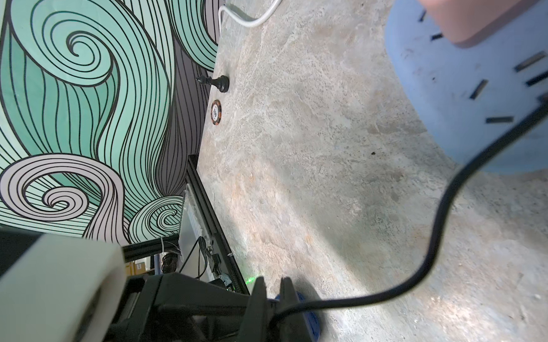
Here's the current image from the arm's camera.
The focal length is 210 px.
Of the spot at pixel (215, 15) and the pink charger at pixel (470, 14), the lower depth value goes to the pink charger at pixel (470, 14).
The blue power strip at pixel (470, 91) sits 3 inches from the camera.
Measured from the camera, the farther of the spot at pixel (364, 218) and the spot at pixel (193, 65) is the spot at pixel (193, 65).
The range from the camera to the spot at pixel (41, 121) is 13 inches.
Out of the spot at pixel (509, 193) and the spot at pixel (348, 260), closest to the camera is the spot at pixel (509, 193).
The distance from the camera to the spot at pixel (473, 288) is 4 inches.
